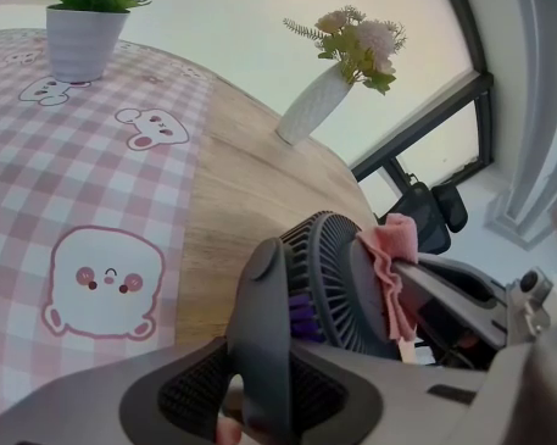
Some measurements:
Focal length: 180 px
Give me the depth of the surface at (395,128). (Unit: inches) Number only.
41.0
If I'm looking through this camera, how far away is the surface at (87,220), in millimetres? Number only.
91
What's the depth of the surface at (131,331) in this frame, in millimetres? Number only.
80
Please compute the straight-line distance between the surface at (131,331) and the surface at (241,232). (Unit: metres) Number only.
0.133
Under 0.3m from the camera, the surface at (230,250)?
yes
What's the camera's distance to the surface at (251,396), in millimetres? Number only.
77
